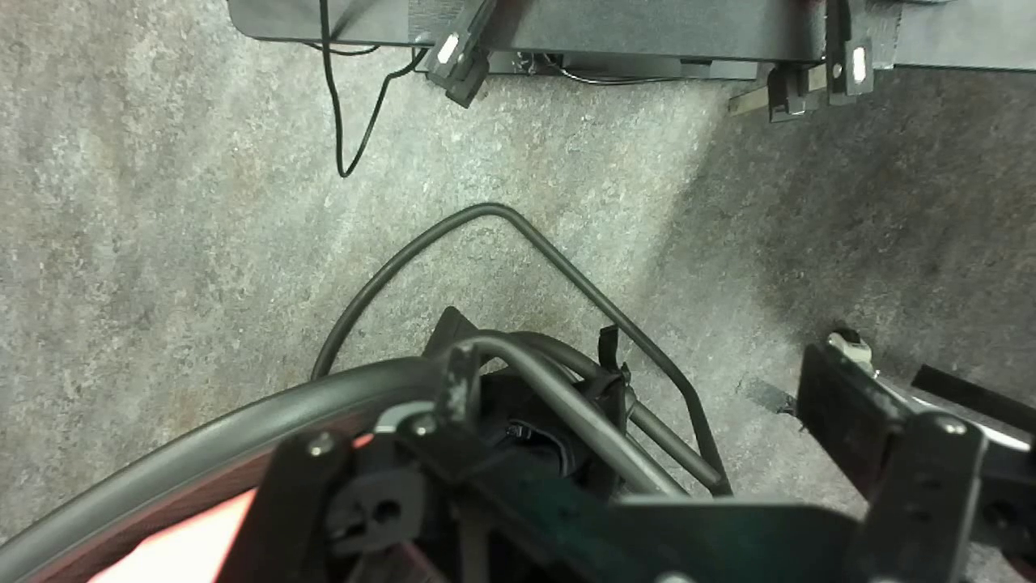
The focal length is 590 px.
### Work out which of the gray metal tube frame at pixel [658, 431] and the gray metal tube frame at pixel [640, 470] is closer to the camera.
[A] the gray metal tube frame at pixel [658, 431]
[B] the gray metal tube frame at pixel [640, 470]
[B] the gray metal tube frame at pixel [640, 470]

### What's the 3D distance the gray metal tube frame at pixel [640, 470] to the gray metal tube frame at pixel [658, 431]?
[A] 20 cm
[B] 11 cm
[A] 20 cm

